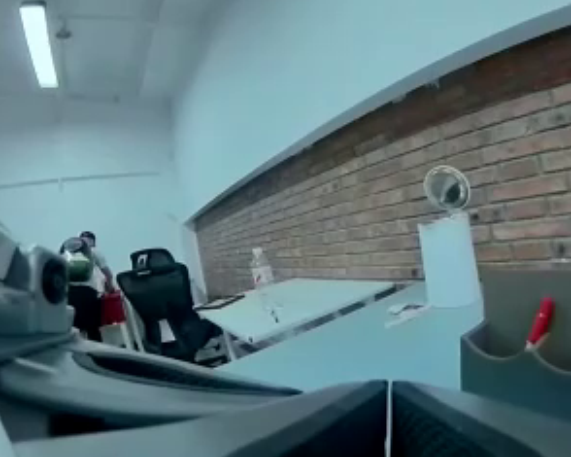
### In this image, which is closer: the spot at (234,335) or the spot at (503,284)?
The spot at (503,284).

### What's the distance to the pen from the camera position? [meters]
0.194m.

